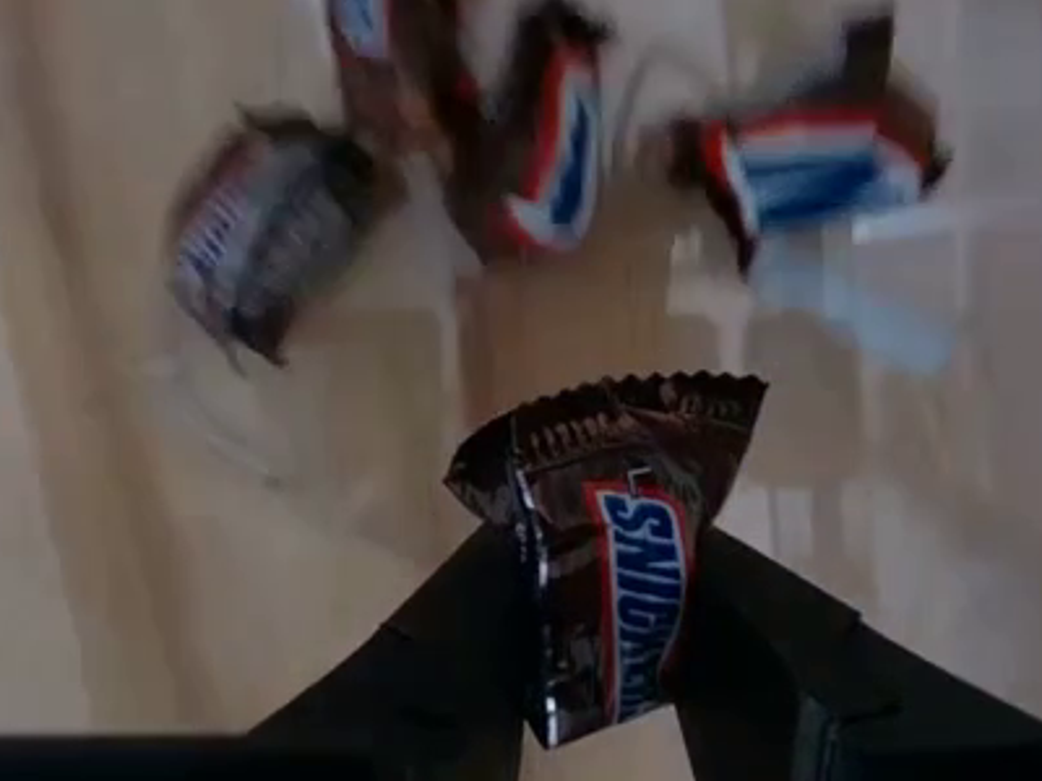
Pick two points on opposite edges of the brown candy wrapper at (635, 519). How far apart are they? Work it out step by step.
Real span ≈ 3.1 cm
Edge pixels: (588, 385), (678, 641)
Apparent span = sqrt((678 - 588)^2 + (641 - 385)^2) = 271 px
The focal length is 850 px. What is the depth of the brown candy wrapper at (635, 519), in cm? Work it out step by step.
Depth = focal length * real span / apparent span = 850 * 3.1 / 271 = 9.7 cm
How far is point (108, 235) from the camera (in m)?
0.17
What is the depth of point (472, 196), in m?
0.14
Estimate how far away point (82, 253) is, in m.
0.17
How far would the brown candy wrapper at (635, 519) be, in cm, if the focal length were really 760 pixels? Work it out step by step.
Depth = focal length * real span / apparent span = 760 * 3.1 / 271 = 8.7 cm
